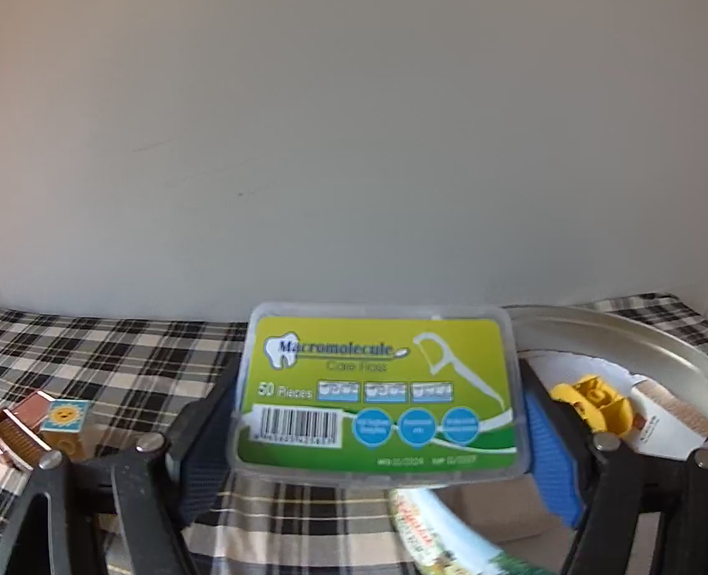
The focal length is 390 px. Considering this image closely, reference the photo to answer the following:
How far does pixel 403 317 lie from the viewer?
0.334 ft

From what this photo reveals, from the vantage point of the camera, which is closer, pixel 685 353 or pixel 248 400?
pixel 248 400

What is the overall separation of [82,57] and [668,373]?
64.6 cm

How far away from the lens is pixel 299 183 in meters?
0.353

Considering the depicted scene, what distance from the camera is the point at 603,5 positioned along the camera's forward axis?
27.9 centimetres

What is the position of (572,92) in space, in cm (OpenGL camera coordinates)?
(23.8, 21.3, -32.9)

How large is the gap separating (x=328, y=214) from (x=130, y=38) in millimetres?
287

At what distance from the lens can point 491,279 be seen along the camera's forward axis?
0.409 metres

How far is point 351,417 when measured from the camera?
0.088m

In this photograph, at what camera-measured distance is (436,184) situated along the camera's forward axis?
363 millimetres

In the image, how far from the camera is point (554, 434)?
7.4 cm

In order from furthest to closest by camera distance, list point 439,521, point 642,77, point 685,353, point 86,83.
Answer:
point 642,77, point 86,83, point 685,353, point 439,521

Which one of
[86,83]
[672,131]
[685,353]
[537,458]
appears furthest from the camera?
[672,131]

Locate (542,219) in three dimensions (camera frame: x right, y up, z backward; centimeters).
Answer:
(21.1, 7.5, -38.7)

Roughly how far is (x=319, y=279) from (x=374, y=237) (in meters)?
0.071

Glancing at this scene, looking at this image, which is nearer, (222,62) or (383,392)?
(383,392)

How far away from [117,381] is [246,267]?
6.87 inches

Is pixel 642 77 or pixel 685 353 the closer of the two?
pixel 685 353

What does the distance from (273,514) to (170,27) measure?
414mm

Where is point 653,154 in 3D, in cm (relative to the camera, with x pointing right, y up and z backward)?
(39.1, 16.9, -36.3)

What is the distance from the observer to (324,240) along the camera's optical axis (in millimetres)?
377

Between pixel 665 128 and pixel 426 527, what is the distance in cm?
53.7

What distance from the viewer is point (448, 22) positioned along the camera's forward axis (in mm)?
296
